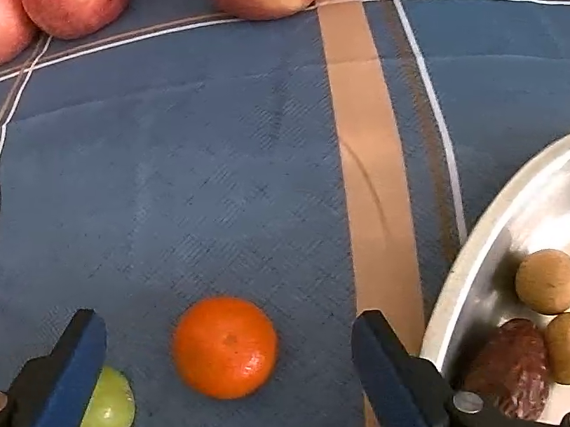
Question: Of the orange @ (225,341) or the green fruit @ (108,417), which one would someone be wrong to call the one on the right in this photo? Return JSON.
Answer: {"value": "the green fruit"}

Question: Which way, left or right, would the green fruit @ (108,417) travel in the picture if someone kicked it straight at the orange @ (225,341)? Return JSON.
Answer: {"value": "right"}

